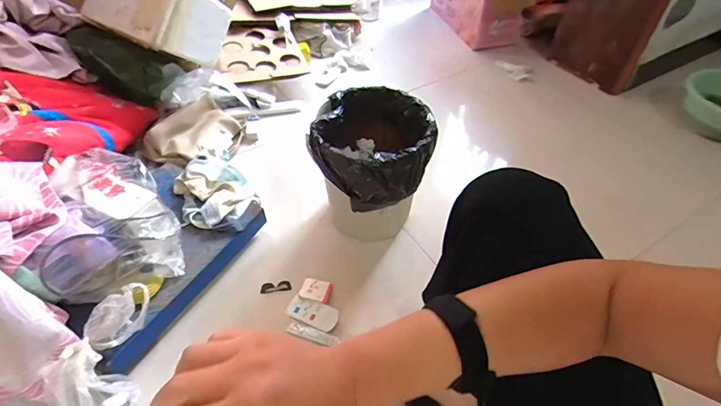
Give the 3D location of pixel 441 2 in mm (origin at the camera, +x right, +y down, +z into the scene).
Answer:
(326, -809, 1638)

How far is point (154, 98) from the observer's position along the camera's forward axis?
1.07m

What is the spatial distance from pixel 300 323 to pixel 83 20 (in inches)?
36.17

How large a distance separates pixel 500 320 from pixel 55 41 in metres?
1.21

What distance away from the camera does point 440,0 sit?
5.372 ft

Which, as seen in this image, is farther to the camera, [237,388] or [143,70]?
[143,70]

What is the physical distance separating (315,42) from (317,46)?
15 millimetres

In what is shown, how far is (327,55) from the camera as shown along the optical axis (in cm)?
147.5

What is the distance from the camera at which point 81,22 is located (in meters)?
1.01

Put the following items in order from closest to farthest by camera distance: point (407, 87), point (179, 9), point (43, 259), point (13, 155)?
1. point (43, 259)
2. point (13, 155)
3. point (179, 9)
4. point (407, 87)

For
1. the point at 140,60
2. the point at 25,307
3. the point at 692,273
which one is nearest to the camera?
the point at 692,273

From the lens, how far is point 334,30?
148.1 centimetres

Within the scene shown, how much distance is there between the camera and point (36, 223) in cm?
66.5

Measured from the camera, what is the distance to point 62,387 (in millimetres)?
604

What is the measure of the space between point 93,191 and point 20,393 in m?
0.34

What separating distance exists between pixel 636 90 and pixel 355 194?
99.0 centimetres

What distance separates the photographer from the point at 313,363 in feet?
0.95

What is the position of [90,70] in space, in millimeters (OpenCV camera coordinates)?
(-688, -338, 1036)

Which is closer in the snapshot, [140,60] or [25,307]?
[25,307]

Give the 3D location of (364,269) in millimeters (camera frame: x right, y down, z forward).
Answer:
(9, 155, 946)

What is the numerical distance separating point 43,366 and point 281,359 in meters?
0.55

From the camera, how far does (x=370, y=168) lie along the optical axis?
70.5cm

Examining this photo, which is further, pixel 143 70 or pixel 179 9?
pixel 143 70
